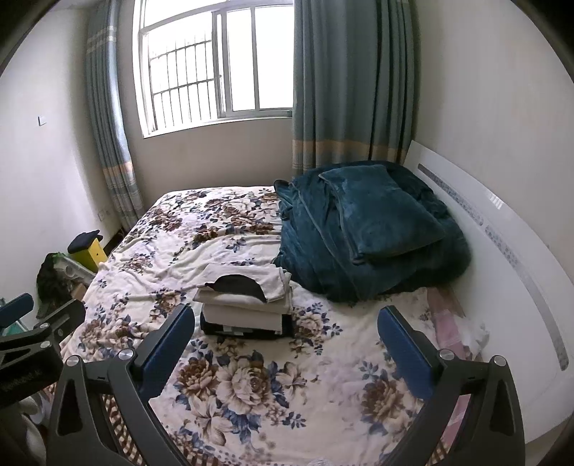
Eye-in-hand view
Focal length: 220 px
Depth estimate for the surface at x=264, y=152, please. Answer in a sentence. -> The surface at x=264, y=152 sits about 173.6 cm away.
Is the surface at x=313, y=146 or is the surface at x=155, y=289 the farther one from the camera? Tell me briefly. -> Probably the surface at x=313, y=146.
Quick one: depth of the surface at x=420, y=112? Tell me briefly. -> Depth: 118.2 cm.
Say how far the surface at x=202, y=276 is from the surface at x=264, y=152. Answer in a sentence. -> I get 133.1 cm.
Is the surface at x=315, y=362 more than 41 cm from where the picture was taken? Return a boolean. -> True
